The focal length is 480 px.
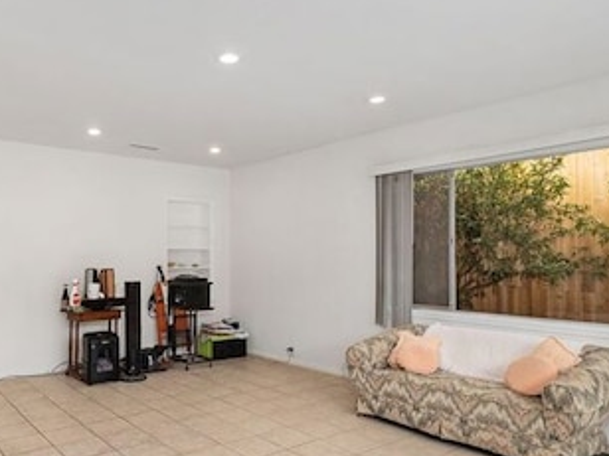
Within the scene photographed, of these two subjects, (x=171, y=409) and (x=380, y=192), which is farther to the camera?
(x=380, y=192)

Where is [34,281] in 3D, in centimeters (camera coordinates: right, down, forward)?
(-309, 61, 497)

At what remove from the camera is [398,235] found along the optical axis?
512 cm

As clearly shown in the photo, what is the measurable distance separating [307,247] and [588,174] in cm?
283

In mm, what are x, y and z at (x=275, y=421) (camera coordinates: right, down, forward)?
(-274, 1608, 3948)

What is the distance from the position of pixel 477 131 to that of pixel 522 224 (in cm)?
90

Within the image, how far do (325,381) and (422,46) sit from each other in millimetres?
3517

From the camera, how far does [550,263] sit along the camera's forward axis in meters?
4.48

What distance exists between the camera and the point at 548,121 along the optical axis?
14.2ft

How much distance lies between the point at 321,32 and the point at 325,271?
3.34 m

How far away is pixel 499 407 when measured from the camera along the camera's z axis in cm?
350

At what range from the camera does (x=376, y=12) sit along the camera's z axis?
9.04 ft

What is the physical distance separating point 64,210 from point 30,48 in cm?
291

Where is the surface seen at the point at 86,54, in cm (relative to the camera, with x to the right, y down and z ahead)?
(-142, -112, 293)

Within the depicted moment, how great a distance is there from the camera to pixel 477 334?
4294 millimetres

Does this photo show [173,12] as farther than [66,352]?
No

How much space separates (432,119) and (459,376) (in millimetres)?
2390

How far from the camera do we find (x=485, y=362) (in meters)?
4.09

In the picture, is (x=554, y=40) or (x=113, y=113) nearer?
(x=554, y=40)

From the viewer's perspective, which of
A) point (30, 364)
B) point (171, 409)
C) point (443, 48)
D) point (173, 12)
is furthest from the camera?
point (30, 364)

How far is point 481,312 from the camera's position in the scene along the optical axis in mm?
4724

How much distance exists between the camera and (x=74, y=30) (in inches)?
103

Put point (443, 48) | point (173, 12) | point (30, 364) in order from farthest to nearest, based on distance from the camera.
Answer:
point (30, 364)
point (443, 48)
point (173, 12)
